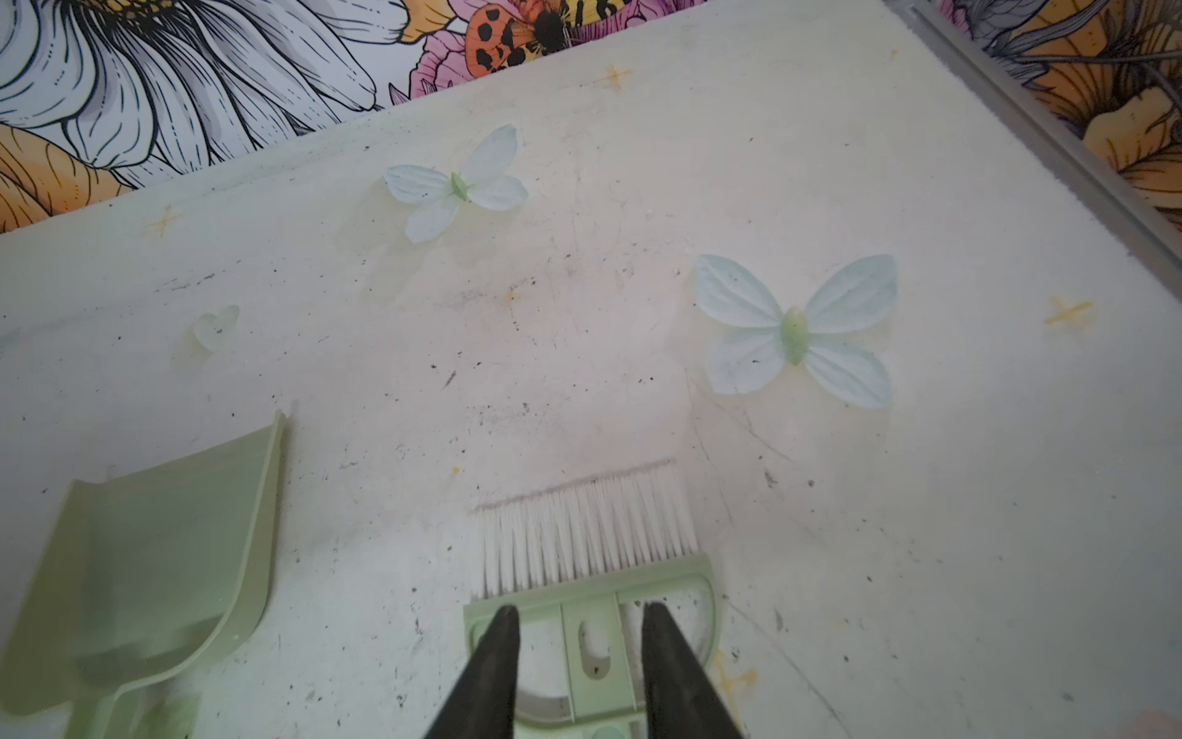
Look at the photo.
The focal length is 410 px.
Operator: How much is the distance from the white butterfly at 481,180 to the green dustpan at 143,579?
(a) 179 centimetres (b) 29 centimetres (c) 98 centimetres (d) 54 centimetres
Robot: (b)
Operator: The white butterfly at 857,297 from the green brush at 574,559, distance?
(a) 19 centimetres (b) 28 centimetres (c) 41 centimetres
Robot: (a)
